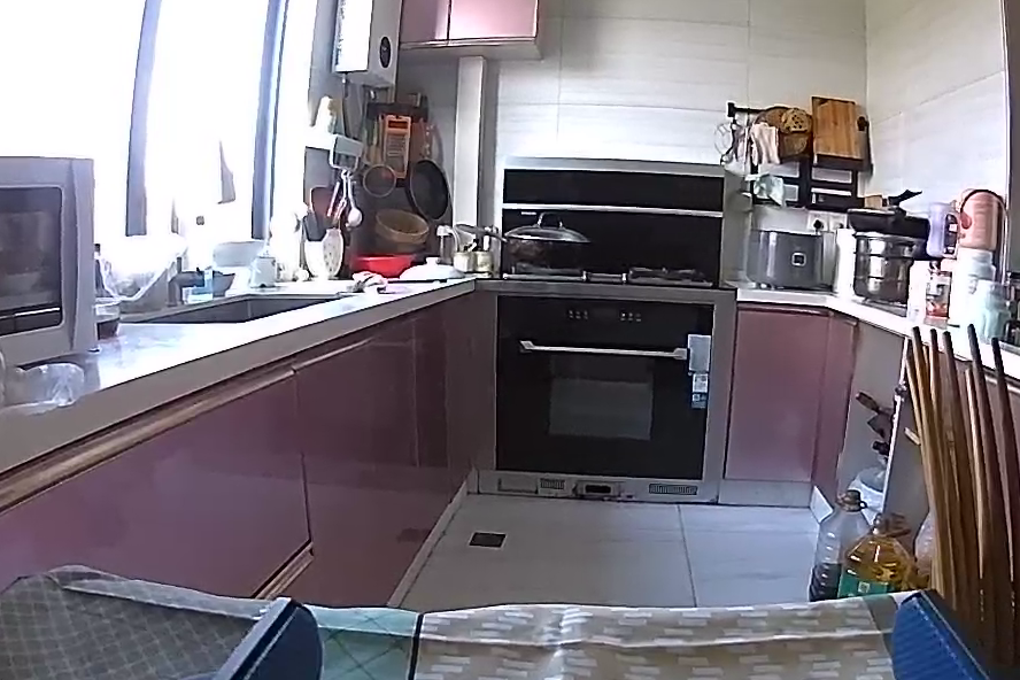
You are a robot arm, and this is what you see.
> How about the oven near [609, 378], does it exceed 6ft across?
no
